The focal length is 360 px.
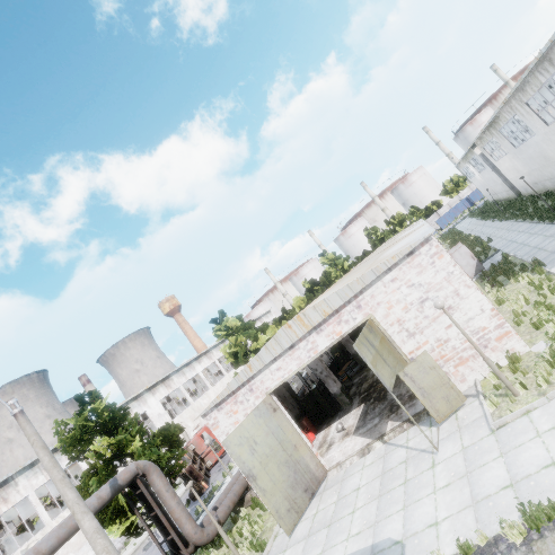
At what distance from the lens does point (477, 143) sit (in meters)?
36.3

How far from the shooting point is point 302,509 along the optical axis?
45.6ft

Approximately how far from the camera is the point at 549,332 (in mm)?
10768

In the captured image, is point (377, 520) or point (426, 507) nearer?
point (426, 507)

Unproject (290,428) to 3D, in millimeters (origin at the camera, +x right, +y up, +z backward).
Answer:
(609, -6077, -15337)

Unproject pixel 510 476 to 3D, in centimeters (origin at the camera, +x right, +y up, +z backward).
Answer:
(525, -443, -815)

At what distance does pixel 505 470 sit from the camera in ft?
27.5

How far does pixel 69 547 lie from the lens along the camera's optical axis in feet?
97.2

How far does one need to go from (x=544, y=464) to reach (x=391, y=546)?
413 centimetres

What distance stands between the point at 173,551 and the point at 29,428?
361 inches

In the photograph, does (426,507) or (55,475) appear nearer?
(426,507)

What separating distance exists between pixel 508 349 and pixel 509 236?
1916 cm

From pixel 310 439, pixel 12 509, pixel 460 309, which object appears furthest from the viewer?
pixel 12 509

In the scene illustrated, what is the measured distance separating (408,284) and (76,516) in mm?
11887

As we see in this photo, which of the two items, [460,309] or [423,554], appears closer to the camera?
[423,554]

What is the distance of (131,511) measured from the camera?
17.0m

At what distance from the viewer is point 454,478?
948 centimetres

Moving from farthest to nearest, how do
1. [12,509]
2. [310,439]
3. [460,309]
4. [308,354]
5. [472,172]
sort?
[472,172] → [12,509] → [310,439] → [308,354] → [460,309]

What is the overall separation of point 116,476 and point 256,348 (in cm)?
1539

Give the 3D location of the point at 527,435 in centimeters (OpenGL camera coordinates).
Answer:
(611, -383, -873)

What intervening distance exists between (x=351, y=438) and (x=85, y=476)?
1137 centimetres

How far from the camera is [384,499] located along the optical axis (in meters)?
11.0

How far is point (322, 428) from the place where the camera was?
67.5 ft
